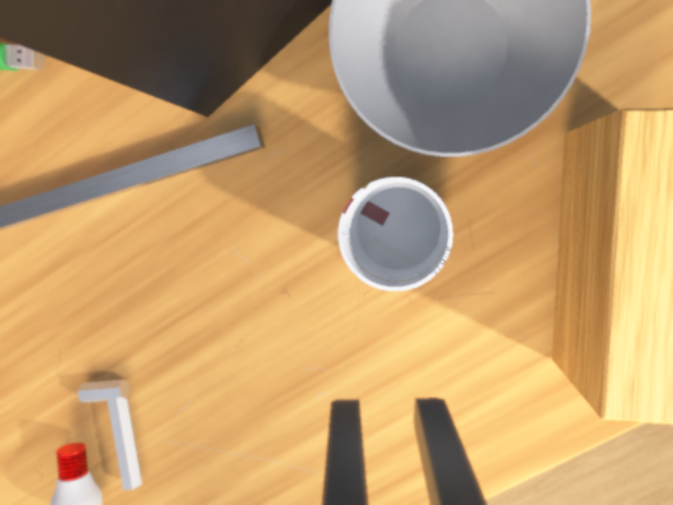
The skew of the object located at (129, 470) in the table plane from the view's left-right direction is 82 deg.
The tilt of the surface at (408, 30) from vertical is 90 deg.
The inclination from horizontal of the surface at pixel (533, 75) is 52 deg.
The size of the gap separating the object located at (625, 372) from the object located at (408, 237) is 4.1 cm.
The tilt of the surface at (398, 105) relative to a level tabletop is 51 deg.
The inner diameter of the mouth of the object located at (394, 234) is 3.4 cm.
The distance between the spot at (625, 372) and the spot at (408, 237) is 8.6 cm.
